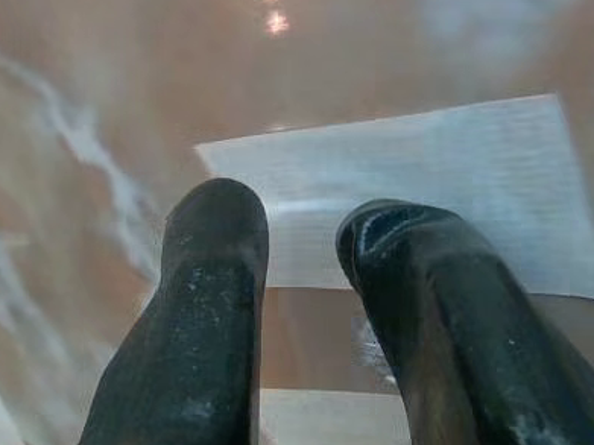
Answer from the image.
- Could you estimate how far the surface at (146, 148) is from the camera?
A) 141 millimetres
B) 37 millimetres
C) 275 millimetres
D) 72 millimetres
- A
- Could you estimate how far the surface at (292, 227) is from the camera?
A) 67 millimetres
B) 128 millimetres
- B
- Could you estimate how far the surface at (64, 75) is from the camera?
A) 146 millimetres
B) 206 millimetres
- A
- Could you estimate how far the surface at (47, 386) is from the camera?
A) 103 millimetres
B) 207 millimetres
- B
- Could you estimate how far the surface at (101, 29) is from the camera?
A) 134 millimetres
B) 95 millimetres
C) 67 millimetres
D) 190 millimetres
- A
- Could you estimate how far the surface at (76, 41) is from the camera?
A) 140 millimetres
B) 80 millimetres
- A
